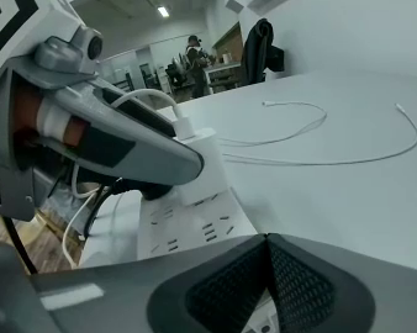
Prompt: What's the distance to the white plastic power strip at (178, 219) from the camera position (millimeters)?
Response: It's roughly 164 millimeters from the lens.

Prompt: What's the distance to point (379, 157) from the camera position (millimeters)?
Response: It's roughly 164 millimeters from the lens.

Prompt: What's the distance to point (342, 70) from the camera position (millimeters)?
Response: It's roughly 683 millimeters from the lens.

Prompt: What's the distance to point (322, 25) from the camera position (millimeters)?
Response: It's roughly 922 millimeters from the lens.

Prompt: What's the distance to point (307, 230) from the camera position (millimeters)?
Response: It's roughly 137 millimeters from the lens.

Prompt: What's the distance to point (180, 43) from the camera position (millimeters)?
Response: It's roughly 5179 millimeters from the lens.

